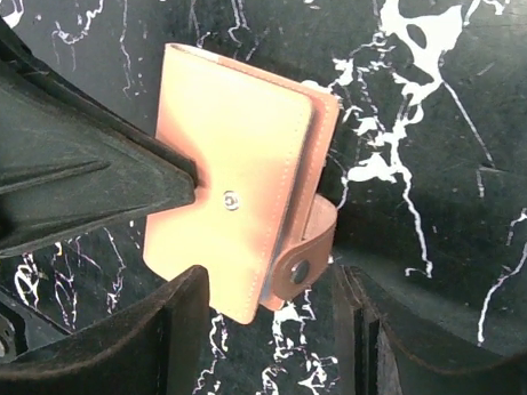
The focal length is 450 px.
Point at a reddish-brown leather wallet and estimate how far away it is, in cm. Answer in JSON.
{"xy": [254, 129], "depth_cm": 17.0}
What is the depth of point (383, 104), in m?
0.16
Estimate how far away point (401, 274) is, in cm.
18.1
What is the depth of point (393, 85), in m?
0.16
